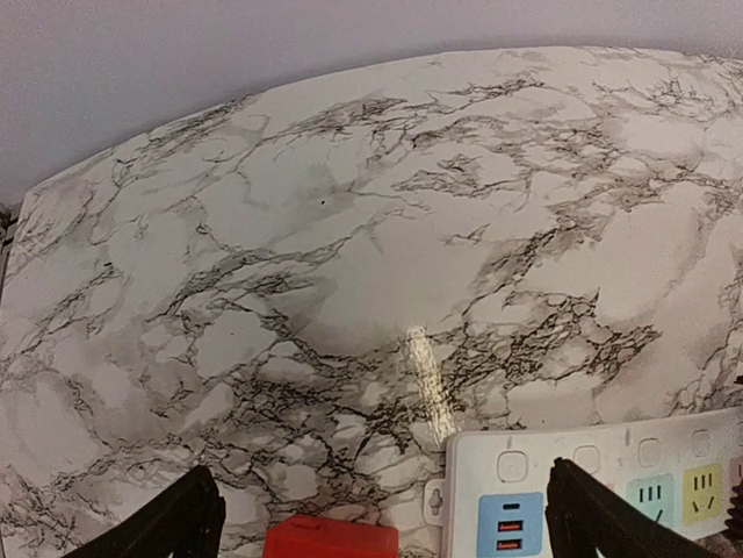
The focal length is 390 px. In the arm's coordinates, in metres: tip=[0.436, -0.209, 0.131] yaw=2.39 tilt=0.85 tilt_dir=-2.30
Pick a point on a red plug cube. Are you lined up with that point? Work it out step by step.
Red plug cube: pixel (303, 535)
Spot straight below the gripper: (391, 470)
Offset right in the image ~ -0.037 m
Offset up in the image ~ -0.028 m
Image right, in the arm's axes = (cos(yaw), sin(yaw)) = (cos(2.39), sin(2.39)) = (-0.731, 0.683)
Image up, in the arm's axes = (-sin(yaw), cos(yaw)) = (-0.683, -0.731)
Move = offset right * image right + offset up * image up = -0.037 * (-0.731, 0.683) + (-0.028) * (-0.683, -0.731) = (0.046, -0.005) m
Target = tip + move = (0.436, -0.209) + (0.046, -0.005) = (0.482, -0.214) m
Length of the move = sqrt(0.046**2 + (-0.005)**2) = 0.046 m
Lined up (within 0.02 m)? 0.046 >= 0.02, so no
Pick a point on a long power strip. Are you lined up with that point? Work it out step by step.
Long power strip: pixel (677, 465)
Spot straight below the gripper: (391, 470)
Offset right in the image ~ 0.166 m
Offset up in the image ~ -0.018 m
Image right, in the arm's axes = (cos(yaw), sin(yaw)) = (cos(2.39), sin(2.39)) = (-0.731, 0.683)
Image up, in the arm's axes = (-sin(yaw), cos(yaw)) = (-0.683, -0.731)
Move = offset right * image right + offset up * image up = 0.166 * (-0.731, 0.683) + (-0.018) * (-0.683, -0.731) = (-0.109, 0.127) m
Target = tip + move = (0.436, -0.209) + (-0.109, 0.127) = (0.327, -0.082) m
Length of the move = sqrt((-0.109)**2 + 0.127**2) = 0.167 m
Lined up (within 0.02 m)? 0.167 >= 0.02, so no
